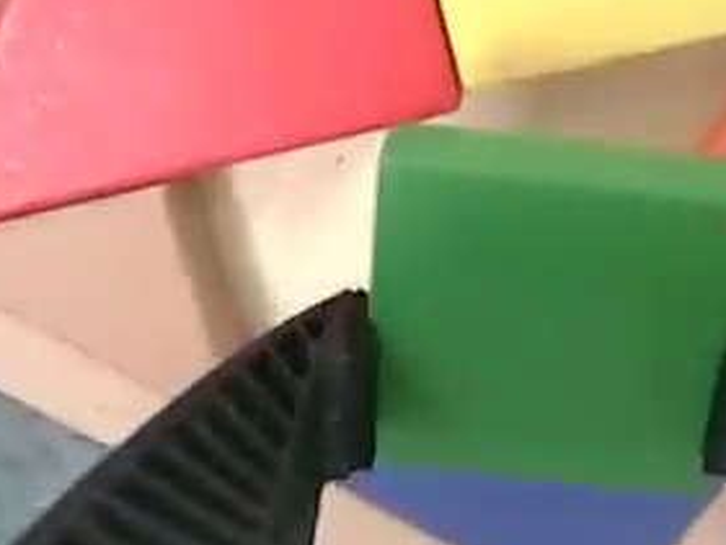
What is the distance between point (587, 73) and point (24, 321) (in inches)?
2.97

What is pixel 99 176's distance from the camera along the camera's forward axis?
0.141 metres

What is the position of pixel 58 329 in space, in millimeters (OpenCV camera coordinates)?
(-37, 7, 150)

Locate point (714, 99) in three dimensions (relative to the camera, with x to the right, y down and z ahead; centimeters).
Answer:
(4.0, -1.9, 12.9)

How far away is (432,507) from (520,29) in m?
0.063

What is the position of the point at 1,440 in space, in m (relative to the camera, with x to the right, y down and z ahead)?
(-0.050, 0.023, 0.173)

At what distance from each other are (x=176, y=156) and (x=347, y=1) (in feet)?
0.092

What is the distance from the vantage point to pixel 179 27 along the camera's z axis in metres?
0.131

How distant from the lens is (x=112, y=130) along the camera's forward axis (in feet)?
0.452

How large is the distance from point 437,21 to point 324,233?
0.106ft

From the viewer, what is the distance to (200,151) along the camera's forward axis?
137mm

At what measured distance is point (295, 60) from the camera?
0.131 m

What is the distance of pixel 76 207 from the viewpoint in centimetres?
14.3

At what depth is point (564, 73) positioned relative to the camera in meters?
0.130

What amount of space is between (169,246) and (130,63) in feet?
0.078

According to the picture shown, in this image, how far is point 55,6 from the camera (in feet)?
0.432

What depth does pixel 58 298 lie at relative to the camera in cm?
14.9
